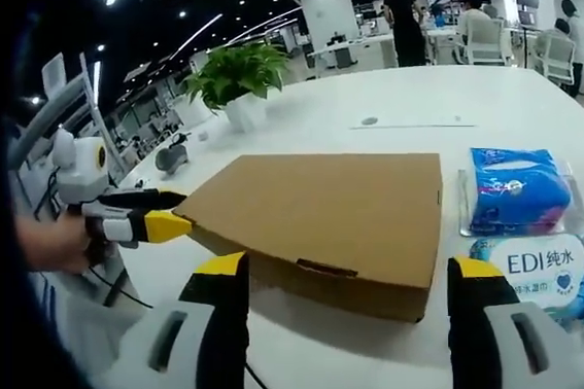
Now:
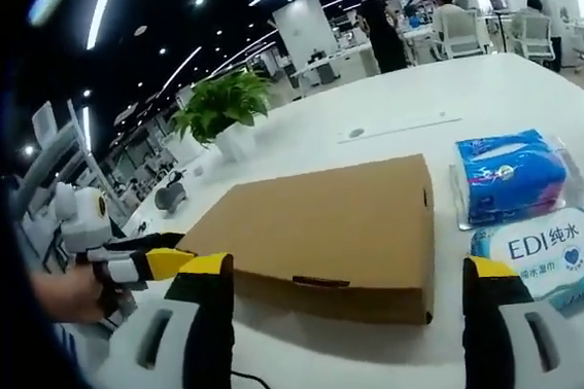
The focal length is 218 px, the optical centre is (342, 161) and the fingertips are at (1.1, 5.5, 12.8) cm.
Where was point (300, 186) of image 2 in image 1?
[312, 166]
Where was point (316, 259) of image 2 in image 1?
[323, 244]
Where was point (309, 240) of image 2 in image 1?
[318, 223]
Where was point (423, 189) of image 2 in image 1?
[437, 190]
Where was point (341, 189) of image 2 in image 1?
[355, 176]
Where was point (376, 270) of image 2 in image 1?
[384, 263]
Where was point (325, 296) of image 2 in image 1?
[327, 283]
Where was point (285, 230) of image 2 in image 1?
[293, 209]
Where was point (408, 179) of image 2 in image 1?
[423, 177]
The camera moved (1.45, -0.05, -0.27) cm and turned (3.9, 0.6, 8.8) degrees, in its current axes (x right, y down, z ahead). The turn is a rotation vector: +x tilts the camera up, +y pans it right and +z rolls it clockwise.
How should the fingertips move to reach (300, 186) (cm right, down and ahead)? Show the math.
Match in image 1: (312, 166)
Lens distortion: too large to triangulate
Estimated depth ≈ 25.1 cm
Right of the camera ≈ -5.0 cm
Down from the camera ≈ 3.0 cm
From the fingertips = (right, down, depth) - fingertips = (-5.0, 3.0, 25.1) - (1.1, 5.5, 12.8) = (-6.1, -2.5, 12.3) cm
Between the fingers? no
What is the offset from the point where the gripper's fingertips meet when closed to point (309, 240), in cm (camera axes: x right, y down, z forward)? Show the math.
Match in image 1: (318, 223)
Lens distortion: too large to triangulate
Estimated depth ≈ 16.7 cm
Right of the camera ≈ -2.7 cm
Down from the camera ≈ 6.4 cm
From the fingertips = (right, down, depth) - fingertips = (-2.7, 6.4, 16.7) - (1.1, 5.5, 12.8) = (-3.8, 0.9, 3.9) cm
Between the fingers? no
